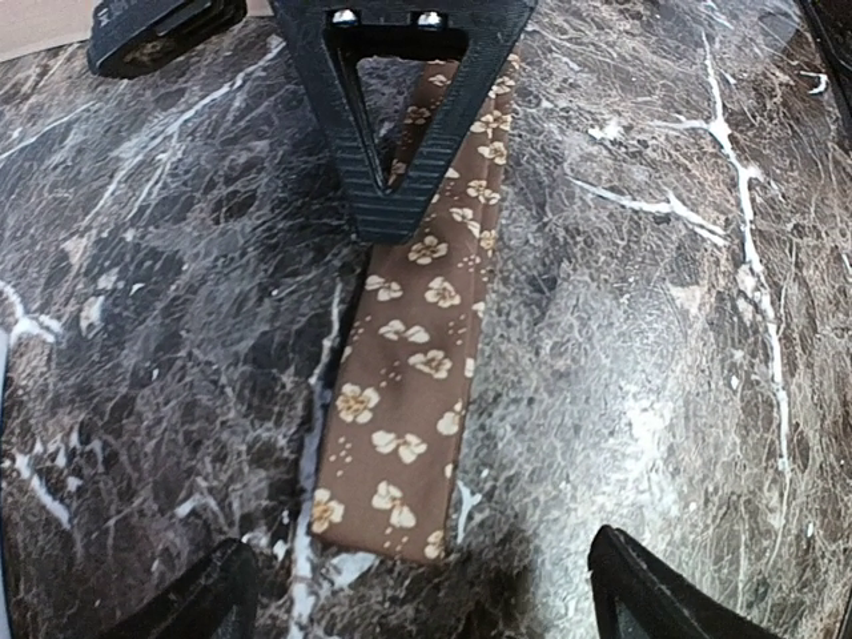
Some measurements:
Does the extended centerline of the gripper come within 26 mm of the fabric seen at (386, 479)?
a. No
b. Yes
b. Yes
